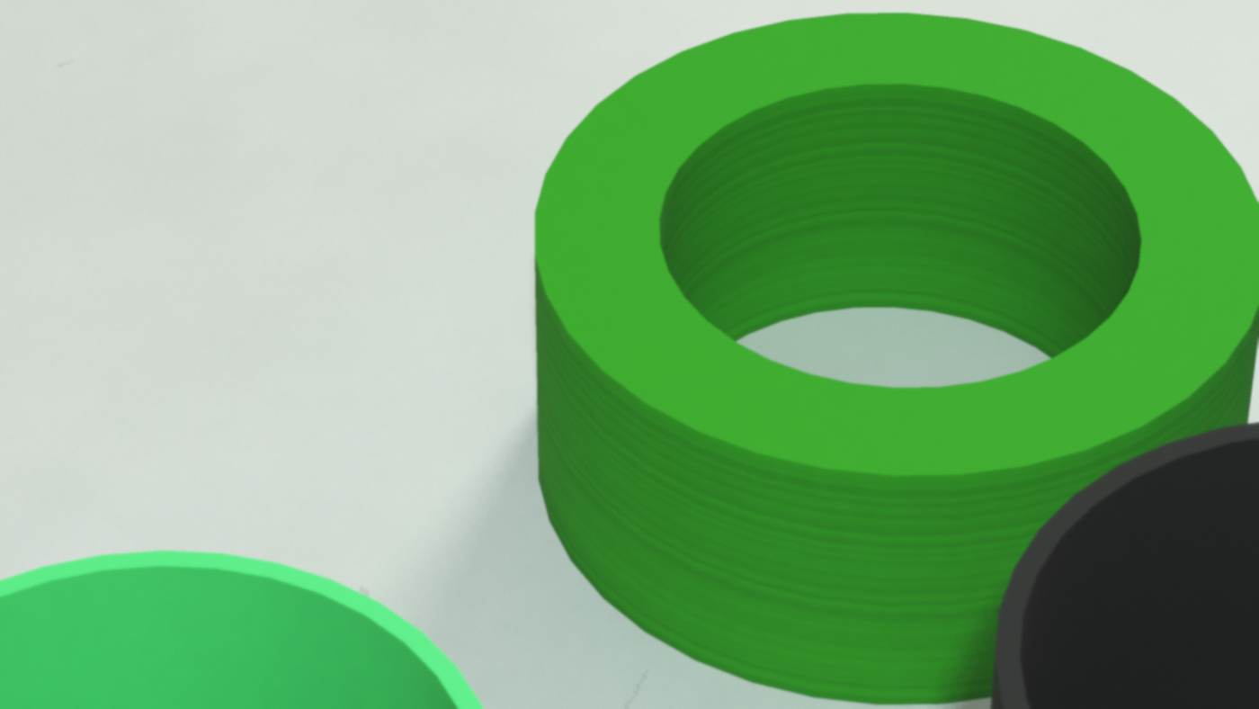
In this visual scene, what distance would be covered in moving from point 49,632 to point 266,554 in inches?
4.68

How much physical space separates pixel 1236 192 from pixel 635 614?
0.117m

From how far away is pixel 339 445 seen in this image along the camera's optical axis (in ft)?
2.360

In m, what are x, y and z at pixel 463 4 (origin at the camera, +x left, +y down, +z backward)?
(0.031, -0.065, -0.813)

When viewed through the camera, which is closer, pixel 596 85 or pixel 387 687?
pixel 387 687

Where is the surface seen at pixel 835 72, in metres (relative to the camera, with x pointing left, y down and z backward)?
(-0.034, -0.046, -0.717)

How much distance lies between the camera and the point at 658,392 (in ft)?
2.154

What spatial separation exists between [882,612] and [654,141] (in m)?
0.092

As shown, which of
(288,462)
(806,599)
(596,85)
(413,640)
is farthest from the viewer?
(596,85)

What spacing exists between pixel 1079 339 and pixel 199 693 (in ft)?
0.638

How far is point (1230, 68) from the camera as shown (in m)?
0.798

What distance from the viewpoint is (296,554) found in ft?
2.295

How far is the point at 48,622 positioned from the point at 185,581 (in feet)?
0.063

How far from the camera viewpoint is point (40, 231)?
0.762 meters

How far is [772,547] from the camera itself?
657 millimetres

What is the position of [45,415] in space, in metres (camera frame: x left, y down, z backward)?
(0.097, 0.010, -0.725)

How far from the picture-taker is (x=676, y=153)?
70.1 centimetres

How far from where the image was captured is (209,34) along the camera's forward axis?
80.6 centimetres

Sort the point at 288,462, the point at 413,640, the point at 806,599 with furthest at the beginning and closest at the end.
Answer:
the point at 288,462 → the point at 806,599 → the point at 413,640

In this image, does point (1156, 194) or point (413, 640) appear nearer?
point (413, 640)

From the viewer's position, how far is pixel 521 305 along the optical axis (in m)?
0.747

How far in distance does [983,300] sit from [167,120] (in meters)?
0.154
